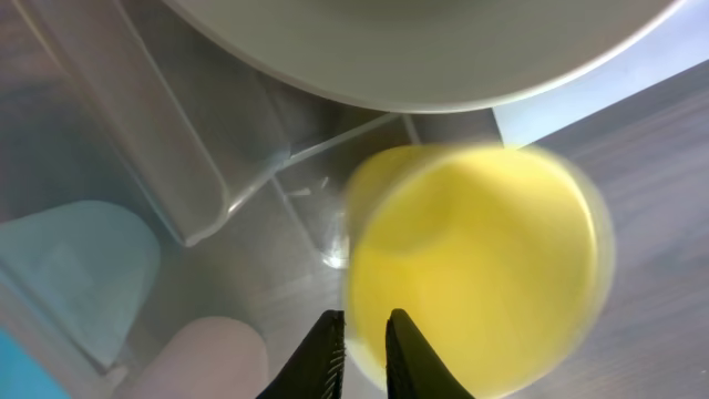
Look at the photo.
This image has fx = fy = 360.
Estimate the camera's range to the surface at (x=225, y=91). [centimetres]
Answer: 17.2
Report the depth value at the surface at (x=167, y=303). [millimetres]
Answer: 205
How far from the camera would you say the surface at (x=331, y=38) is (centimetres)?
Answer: 10.7
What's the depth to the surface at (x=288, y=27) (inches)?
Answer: 3.9
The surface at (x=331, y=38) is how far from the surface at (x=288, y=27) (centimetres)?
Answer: 1.4
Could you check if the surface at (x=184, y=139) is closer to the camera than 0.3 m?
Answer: yes
